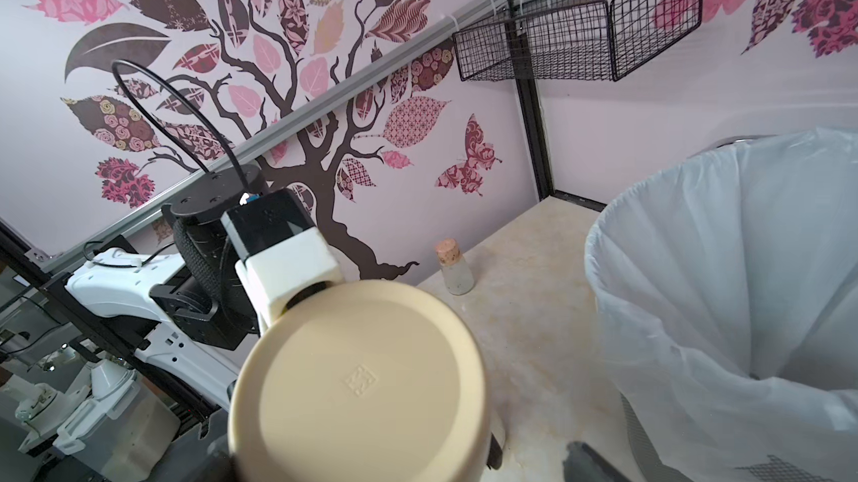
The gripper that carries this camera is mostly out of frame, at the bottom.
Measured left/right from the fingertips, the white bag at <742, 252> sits 0.34 metres to the right.
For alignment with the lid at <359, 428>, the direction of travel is left.
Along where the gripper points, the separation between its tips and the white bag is 0.25 metres.
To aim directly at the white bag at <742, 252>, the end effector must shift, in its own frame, down.
